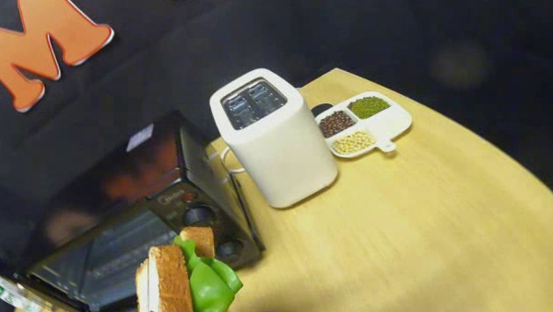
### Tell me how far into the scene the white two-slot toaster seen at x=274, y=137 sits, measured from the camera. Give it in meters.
0.365 m

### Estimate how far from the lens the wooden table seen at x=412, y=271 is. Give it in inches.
11.5 in

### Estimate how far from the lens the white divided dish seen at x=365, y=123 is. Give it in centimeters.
49.3 cm

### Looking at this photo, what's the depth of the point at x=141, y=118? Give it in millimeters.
697 mm

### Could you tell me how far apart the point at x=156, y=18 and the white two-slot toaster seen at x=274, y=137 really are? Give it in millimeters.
475 mm

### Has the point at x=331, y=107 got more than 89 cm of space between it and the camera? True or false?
False

